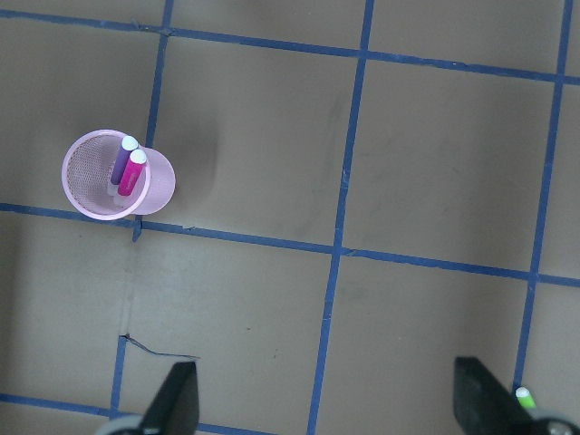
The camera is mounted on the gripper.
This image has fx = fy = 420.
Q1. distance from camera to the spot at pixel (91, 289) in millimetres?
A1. 522 mm from the camera.

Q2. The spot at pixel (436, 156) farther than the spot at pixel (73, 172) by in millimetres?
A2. Approximately 73 mm.

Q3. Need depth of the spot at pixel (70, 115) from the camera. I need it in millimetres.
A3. Close to 519 mm.

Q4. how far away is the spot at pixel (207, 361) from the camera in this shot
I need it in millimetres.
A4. Depth: 519 mm.

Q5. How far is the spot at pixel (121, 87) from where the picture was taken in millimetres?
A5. Maybe 517 mm.

